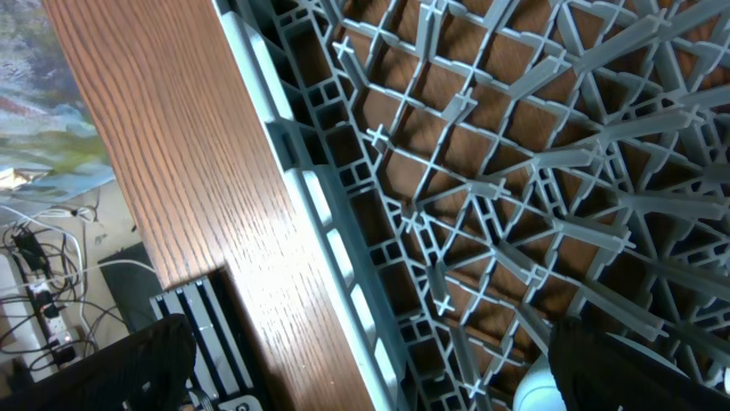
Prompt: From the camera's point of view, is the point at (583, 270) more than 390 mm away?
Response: no

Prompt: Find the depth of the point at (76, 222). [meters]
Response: 1.297 m

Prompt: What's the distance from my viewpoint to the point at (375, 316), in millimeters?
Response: 262 mm

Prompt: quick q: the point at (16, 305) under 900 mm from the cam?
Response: no

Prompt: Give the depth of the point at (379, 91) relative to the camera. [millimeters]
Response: 295 mm

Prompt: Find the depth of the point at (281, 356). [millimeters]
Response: 335 mm

